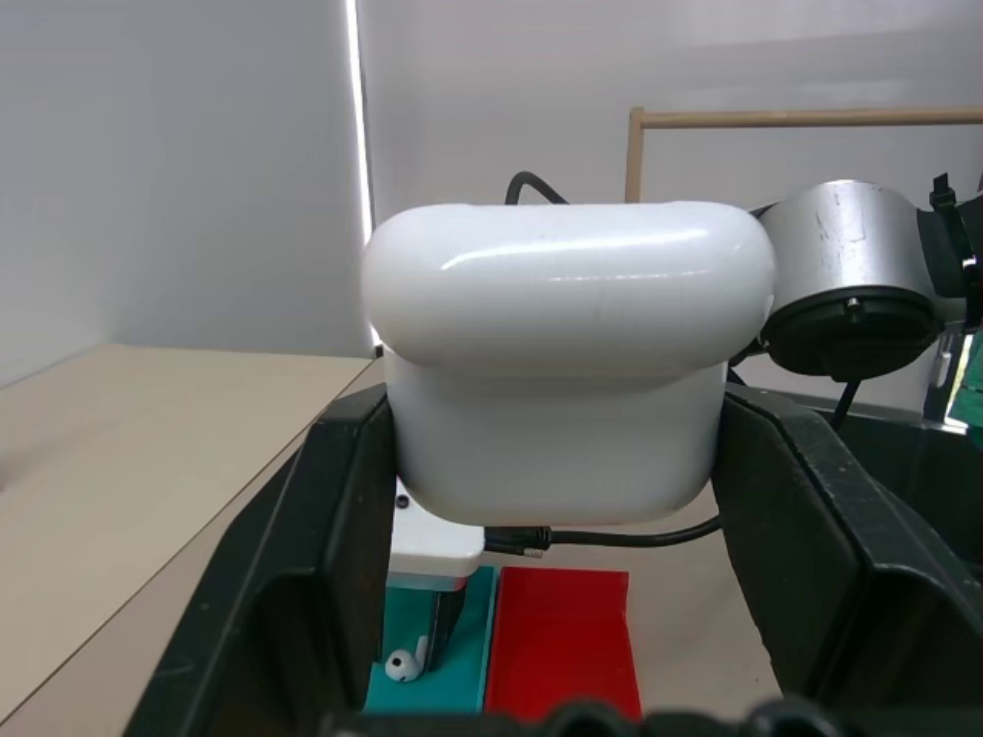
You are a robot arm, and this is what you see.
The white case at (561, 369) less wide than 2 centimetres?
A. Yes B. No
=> B
